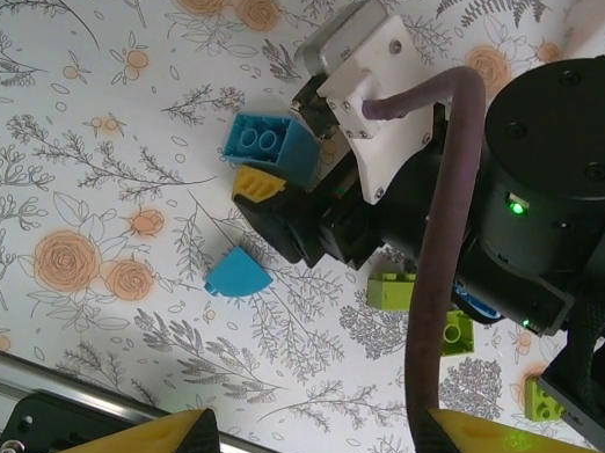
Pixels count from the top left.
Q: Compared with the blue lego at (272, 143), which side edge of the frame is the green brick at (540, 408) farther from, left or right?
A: left
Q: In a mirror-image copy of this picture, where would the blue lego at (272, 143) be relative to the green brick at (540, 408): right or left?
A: right
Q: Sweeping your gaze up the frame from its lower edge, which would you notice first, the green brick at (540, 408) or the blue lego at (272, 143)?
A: the green brick
